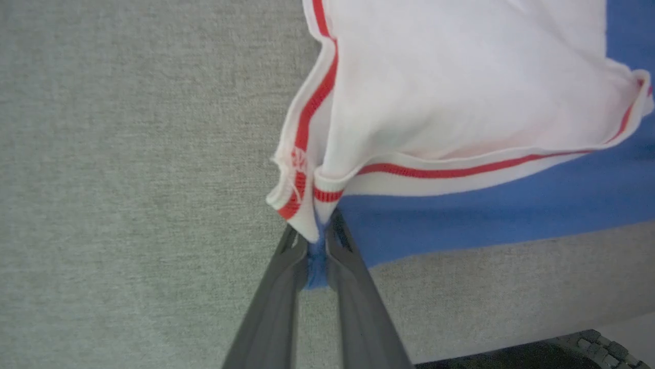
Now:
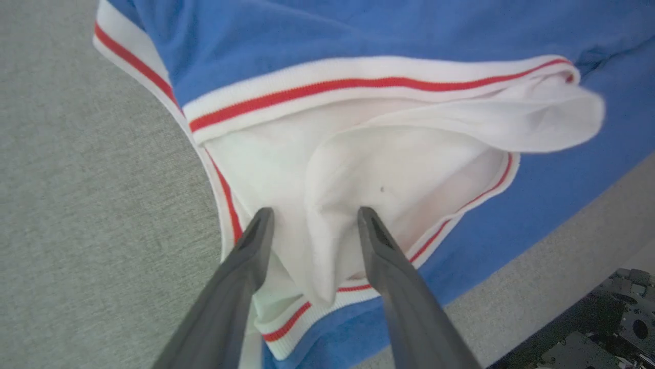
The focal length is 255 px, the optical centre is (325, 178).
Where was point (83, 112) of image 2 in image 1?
out of view
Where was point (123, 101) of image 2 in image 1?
out of view
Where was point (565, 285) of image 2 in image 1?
[604, 303]
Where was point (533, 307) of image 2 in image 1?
[567, 310]
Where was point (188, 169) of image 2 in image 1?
[288, 20]
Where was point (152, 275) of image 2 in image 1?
[215, 110]
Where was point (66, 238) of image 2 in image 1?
[139, 38]
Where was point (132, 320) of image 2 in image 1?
[177, 146]
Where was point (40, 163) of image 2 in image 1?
out of view
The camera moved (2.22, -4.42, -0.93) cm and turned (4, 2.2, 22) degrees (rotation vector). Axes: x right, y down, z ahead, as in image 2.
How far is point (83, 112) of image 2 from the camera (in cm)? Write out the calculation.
In image 1: out of view, so can't triangulate
Estimated depth ≈ 12.5 cm
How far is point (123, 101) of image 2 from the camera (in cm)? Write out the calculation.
In image 1: out of view, so can't triangulate
Estimated depth ≈ 12.7 cm
